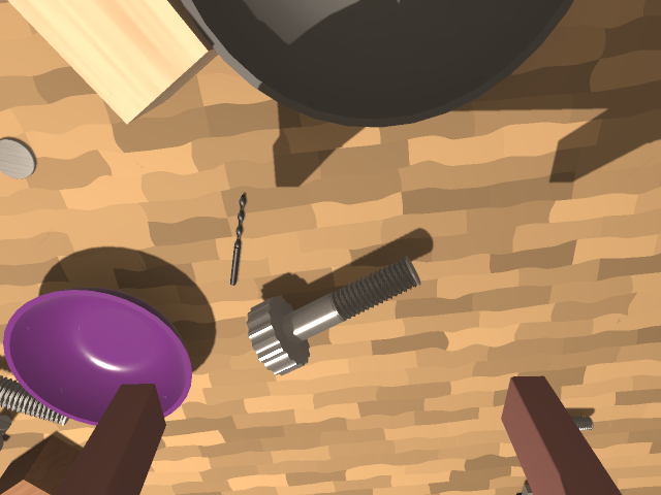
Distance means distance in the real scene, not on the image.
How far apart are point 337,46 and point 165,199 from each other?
0.350 feet

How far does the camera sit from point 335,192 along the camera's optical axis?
21.4 centimetres

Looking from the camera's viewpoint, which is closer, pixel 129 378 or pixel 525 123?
pixel 525 123

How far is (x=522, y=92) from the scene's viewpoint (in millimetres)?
192

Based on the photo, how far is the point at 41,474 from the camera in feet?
0.90

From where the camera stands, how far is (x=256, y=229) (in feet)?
0.73

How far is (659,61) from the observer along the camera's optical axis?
0.612 feet

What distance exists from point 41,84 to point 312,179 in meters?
0.12

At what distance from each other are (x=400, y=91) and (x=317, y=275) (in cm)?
10.5

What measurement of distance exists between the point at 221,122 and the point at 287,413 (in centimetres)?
18.5

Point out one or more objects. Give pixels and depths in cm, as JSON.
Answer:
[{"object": "bowl", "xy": [94, 351], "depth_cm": 25.5}, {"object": "coin", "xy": [17, 159], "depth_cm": 20.3}, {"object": "block", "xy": [124, 46], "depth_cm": 14.4}, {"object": "bolt", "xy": [288, 330], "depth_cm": 22.1}]

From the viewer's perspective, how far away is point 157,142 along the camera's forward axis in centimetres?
20.2

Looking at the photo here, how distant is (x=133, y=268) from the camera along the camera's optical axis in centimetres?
23.3

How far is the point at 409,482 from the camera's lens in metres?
0.32

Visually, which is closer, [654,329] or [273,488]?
[654,329]

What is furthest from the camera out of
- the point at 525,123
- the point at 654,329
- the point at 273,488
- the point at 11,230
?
the point at 273,488

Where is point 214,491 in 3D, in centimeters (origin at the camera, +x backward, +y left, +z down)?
(-32.3, 8.4, 17.6)

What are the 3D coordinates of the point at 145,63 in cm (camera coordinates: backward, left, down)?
(-14.6, 6.0, -6.0)
